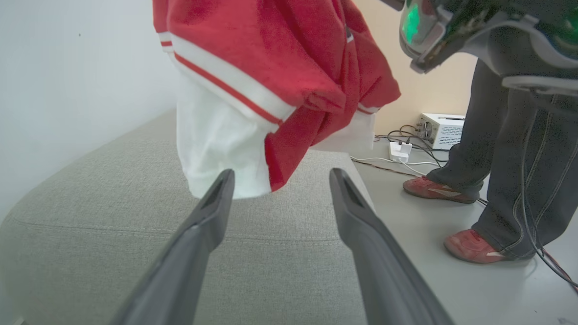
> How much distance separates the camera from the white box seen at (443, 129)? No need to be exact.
The white box seen at (443, 129) appears at a camera distance of 133 cm.
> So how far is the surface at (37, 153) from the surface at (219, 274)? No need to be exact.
The actual distance between the surface at (37, 153) and the surface at (219, 274) is close to 45 cm.
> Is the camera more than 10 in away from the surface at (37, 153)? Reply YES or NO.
YES
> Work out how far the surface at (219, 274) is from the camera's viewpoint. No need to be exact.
The camera is separated from the surface at (219, 274) by 28 cm.
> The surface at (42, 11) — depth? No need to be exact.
The surface at (42, 11) sits 40 cm from the camera.
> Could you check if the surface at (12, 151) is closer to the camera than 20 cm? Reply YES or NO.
NO
